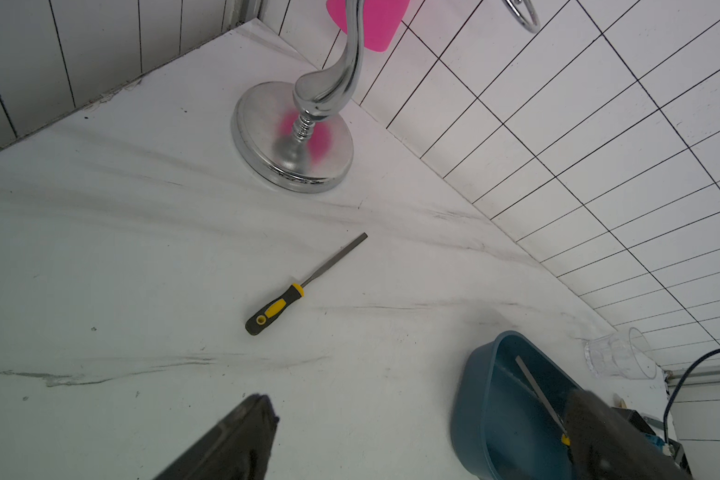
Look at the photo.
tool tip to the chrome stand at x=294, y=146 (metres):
0.346
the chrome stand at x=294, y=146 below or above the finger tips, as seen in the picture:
above
